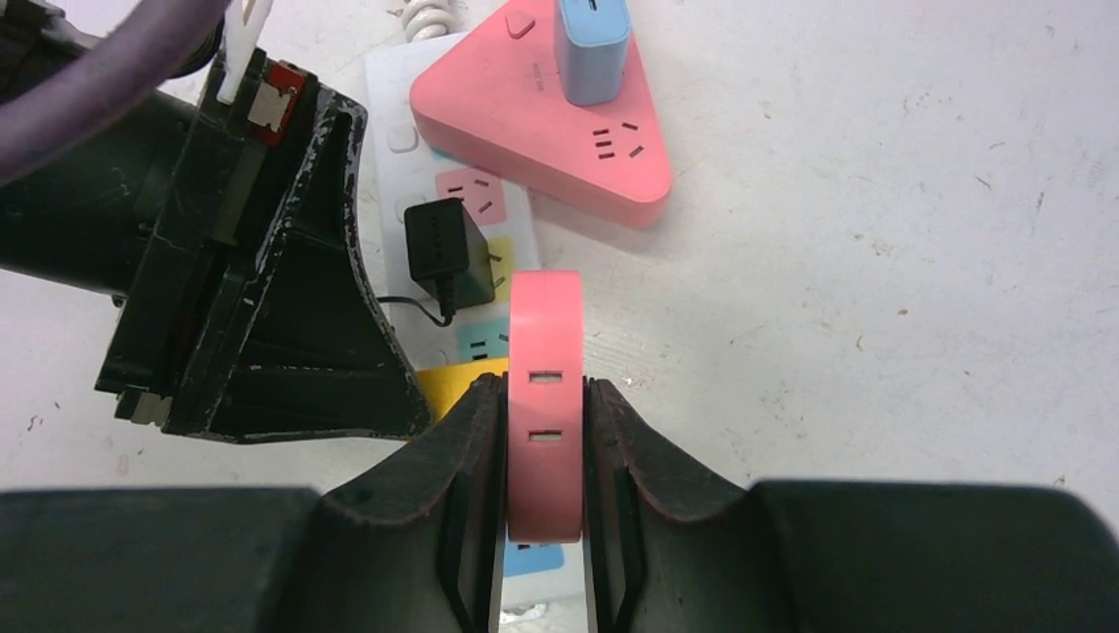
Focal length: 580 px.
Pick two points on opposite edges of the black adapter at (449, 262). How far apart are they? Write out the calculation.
Physical span ≈ 5.0 cm
Endpoints: (436, 202), (460, 309)
Span in pixels = √((460 - 436)² + (309 - 202)²) = 110 px
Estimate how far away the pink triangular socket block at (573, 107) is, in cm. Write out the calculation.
Physical span ≈ 11.5 cm
Endpoints: (444, 55), (662, 143)
Span in pixels = √((662 - 444)² + (143 - 55)²) = 235 px
Depth = focal length · physical span / span in pixels = 580 · 11.5 / 235 = 28.4 cm
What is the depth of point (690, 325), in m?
0.306
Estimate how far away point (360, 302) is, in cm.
17.3
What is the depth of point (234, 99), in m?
0.130
